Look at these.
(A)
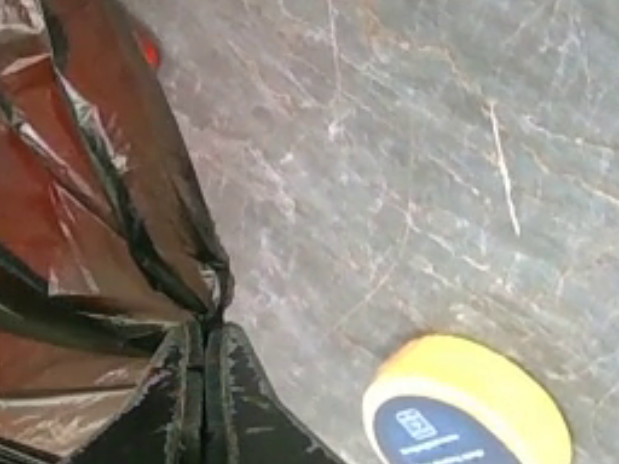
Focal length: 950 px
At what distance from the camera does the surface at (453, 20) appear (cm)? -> It's about 39.7 cm away.
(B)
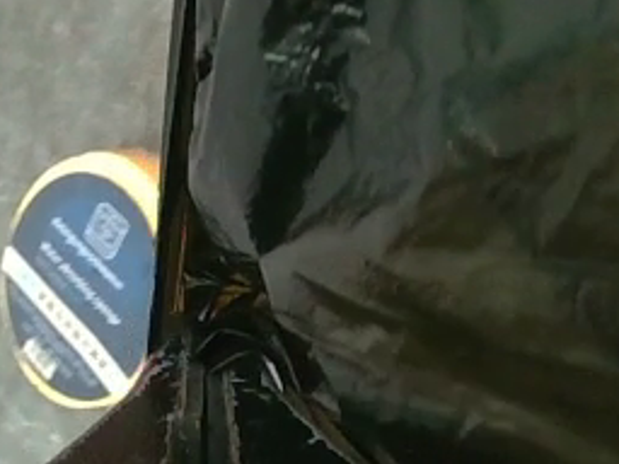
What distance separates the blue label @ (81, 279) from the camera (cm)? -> Estimated at 38.5 cm.
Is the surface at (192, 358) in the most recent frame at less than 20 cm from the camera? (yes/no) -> Yes.
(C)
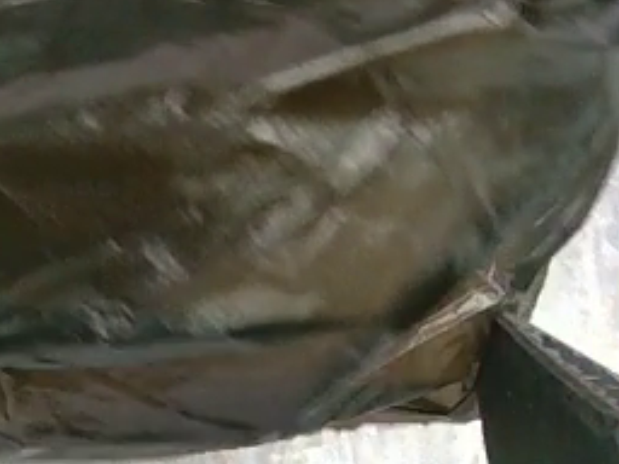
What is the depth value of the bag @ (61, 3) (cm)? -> It's about 10.5 cm away.
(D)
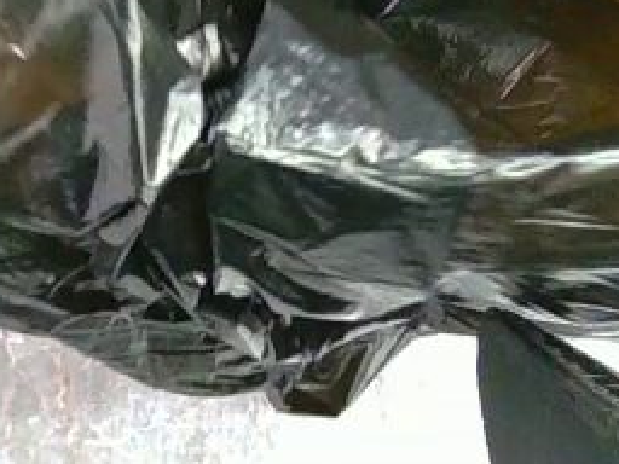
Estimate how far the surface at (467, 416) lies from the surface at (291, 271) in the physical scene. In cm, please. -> Best guess: 22.6 cm.
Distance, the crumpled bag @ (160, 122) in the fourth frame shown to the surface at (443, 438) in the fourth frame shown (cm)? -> About 24.6 cm.
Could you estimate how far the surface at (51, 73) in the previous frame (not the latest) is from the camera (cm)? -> 9.8 cm from the camera.
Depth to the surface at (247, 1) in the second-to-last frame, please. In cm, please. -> 10.5 cm, roughly.
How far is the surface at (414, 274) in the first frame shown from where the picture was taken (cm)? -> I'd say 50.0 cm.
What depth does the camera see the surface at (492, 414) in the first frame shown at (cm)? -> Around 47.4 cm.
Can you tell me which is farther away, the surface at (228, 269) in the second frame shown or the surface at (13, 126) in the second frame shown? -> That's the surface at (13, 126) in the second frame shown.
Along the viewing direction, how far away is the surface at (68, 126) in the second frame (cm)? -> Close to 44.7 cm.
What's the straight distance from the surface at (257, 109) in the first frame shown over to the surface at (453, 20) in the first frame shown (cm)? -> Close to 13.3 cm.
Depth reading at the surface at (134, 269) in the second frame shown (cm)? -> That's 37.0 cm.
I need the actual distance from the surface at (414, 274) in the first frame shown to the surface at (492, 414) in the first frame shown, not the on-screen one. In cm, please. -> I get 8.0 cm.
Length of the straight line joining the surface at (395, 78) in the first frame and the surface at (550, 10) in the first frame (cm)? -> Looks like 8.3 cm.
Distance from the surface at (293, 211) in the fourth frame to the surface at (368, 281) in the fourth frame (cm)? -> Around 1.5 cm, point to point.
